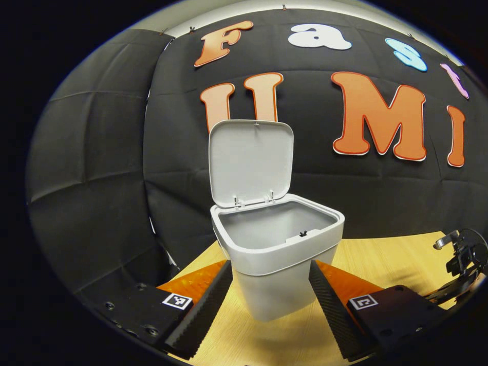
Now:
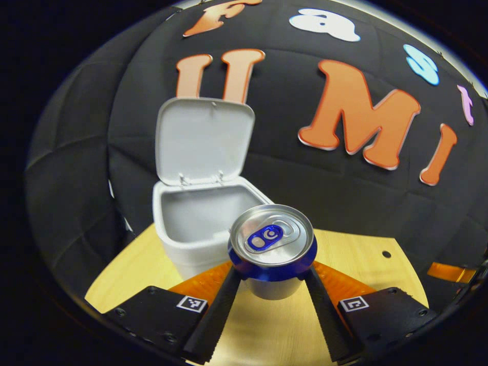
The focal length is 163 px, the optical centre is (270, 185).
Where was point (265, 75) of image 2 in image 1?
[288, 96]
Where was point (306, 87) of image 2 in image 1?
[327, 101]
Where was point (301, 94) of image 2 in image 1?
[326, 109]
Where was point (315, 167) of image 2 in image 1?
[356, 175]
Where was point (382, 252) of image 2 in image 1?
[433, 245]
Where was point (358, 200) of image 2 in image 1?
[400, 198]
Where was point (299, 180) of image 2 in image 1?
[345, 190]
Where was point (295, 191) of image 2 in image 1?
[343, 202]
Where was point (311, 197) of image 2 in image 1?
[358, 205]
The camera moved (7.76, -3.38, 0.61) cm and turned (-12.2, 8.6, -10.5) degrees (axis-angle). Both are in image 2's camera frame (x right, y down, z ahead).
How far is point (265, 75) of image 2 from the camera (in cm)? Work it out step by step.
Same point in image 1: (288, 96)
Lens distortion: too large to triangulate
Depth by eye ≈ 37.1 cm
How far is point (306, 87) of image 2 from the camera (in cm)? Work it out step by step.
Same point in image 1: (327, 101)
Lens distortion: too large to triangulate
Depth by eye ≈ 37.4 cm
